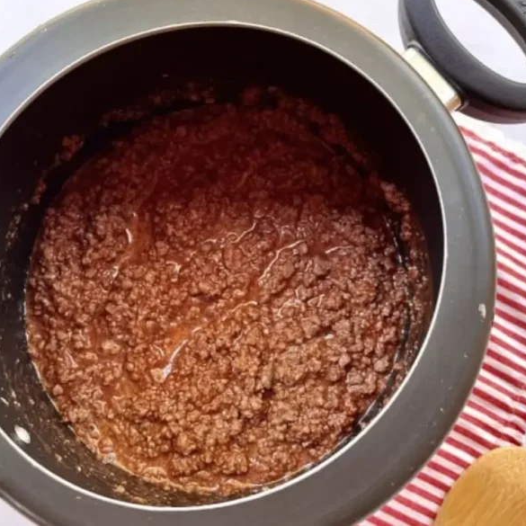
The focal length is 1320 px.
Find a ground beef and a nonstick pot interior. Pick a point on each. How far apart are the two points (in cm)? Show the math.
Ground beef: at (224, 294), depth ≈ 50.8 cm
Nonstick pot interior: at (36, 159), depth ≈ 49.7 cm
Gap across the image ≈ 8.7 cm
Depth gap = 50.8 - 49.7 = 1.1 cm
Distance = sqrt(gap across the image^2 + depth gap^2) = sqrt(8.7^2 + 1.1^2) = 8.8 cm
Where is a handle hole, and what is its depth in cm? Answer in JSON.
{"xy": [482, 34], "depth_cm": 55.9}
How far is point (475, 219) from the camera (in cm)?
43.4
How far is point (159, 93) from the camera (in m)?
0.509
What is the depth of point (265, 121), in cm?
51.9
